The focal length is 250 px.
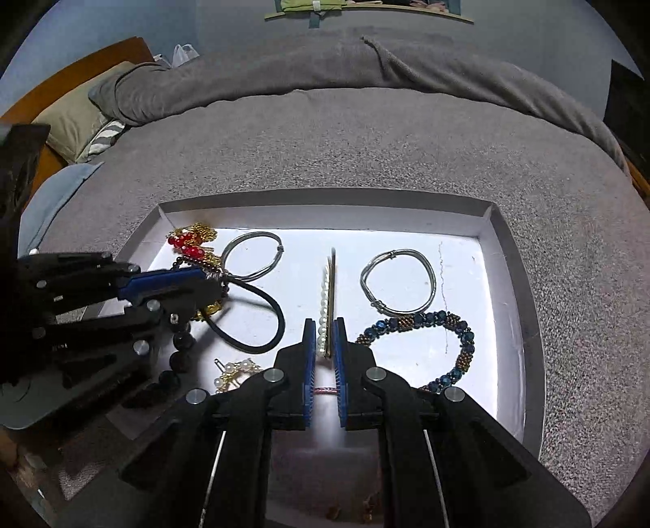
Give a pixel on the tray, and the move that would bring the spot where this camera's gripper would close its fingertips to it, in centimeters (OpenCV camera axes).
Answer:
[516, 260], offset (10.9, -4.0, -1.9)

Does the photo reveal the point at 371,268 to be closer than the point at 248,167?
Yes

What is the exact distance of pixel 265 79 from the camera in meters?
0.47

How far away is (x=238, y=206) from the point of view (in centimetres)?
19.0

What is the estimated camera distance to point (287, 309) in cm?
15.3

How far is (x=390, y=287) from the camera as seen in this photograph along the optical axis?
5.89 inches

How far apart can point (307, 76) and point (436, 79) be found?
28.4 centimetres

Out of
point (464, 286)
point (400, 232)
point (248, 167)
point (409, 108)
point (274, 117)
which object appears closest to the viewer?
point (464, 286)

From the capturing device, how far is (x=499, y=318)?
0.12m

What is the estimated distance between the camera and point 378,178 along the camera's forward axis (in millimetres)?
222

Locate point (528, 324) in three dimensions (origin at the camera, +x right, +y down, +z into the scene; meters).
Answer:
(0.103, 0.029, 0.091)

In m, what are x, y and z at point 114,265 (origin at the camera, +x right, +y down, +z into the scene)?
(-0.125, 0.000, 0.112)

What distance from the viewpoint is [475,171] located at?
8.53 inches

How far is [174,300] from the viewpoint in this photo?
0.11 meters

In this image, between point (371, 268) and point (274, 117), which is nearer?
point (371, 268)

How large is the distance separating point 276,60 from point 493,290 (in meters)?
0.65

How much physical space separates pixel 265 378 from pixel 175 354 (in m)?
0.10

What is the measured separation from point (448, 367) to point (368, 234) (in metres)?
0.11

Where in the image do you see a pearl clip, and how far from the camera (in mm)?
(326, 300), 148 mm
